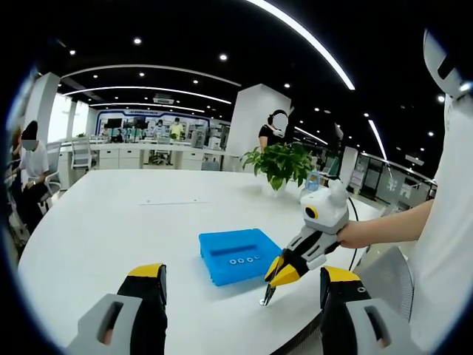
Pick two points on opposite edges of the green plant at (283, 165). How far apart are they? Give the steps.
Actual span ≈ 33.0 cm
Edge pixels: (254, 171), (311, 161)
Span in pixels = √((311 - 254)² + (171 - 161)²) = 58 px
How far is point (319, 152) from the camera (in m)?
4.534
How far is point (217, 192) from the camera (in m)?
0.780
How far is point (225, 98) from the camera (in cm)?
444.3
